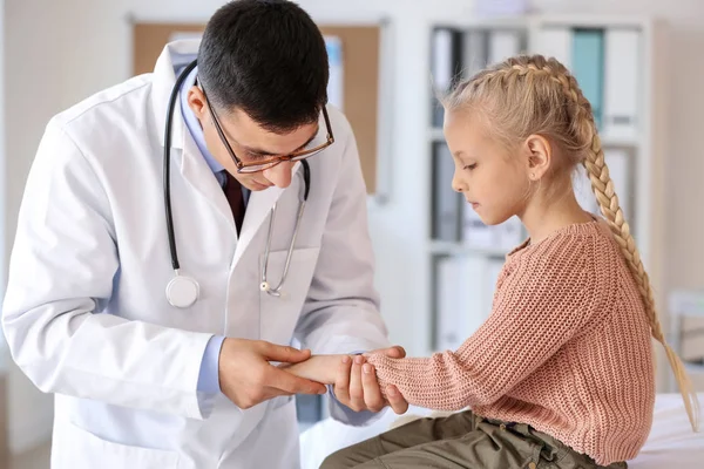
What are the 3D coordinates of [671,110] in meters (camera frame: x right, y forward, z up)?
(1.28, 3.62, 0.49)

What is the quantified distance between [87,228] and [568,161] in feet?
2.48

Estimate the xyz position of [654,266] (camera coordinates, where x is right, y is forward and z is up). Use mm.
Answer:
(1136, 3410, -121)

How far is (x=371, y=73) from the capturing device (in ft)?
12.1

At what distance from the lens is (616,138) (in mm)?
3332

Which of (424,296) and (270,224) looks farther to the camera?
(424,296)

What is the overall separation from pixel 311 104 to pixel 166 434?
59 centimetres

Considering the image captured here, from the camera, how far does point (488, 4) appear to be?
134 inches

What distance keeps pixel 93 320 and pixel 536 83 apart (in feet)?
2.54

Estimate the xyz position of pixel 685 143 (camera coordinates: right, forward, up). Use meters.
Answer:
(1.34, 3.63, 0.36)

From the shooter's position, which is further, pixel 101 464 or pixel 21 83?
pixel 21 83

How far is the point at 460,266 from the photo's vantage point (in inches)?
137

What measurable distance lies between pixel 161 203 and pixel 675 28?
2.77 metres

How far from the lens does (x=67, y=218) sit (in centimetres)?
139

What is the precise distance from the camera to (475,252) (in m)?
3.44

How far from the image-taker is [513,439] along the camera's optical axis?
1.34 meters

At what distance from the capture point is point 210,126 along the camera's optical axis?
54.9 inches

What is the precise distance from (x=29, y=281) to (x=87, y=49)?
8.54ft

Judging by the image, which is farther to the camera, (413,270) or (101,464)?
(413,270)

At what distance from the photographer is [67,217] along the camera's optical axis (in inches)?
54.7

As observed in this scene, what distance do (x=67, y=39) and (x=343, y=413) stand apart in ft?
8.77
